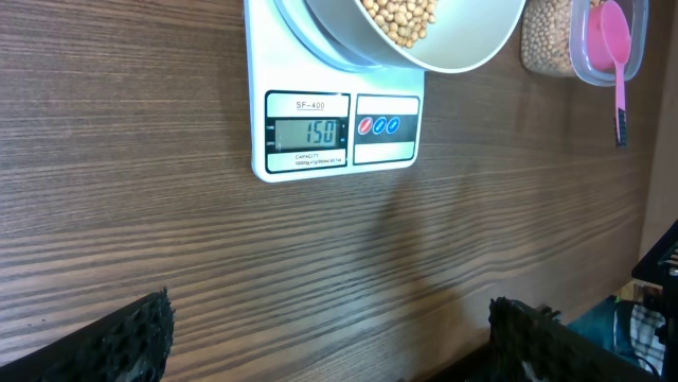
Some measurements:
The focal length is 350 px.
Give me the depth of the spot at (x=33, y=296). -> about 0.19m
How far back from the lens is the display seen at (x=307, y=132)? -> about 0.24m
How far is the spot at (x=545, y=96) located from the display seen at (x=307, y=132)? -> about 0.36m
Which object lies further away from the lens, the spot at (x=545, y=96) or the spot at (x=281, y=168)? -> the spot at (x=545, y=96)
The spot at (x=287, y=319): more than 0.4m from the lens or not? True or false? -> false
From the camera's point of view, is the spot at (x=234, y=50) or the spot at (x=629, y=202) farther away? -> the spot at (x=629, y=202)
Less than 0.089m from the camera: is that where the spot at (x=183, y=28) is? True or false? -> false
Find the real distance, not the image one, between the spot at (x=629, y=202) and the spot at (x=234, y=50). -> about 0.78m
